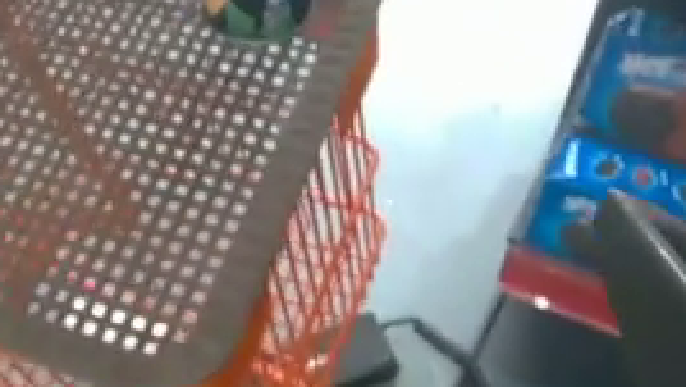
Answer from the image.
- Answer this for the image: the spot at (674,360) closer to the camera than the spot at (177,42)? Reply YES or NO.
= YES
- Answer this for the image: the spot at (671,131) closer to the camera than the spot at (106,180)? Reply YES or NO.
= NO
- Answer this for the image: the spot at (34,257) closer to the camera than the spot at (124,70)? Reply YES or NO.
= YES
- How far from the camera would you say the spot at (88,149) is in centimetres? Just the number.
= 45.5
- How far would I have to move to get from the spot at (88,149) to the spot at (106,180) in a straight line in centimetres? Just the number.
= 2.5
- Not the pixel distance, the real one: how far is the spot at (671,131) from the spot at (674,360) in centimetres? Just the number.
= 68.6
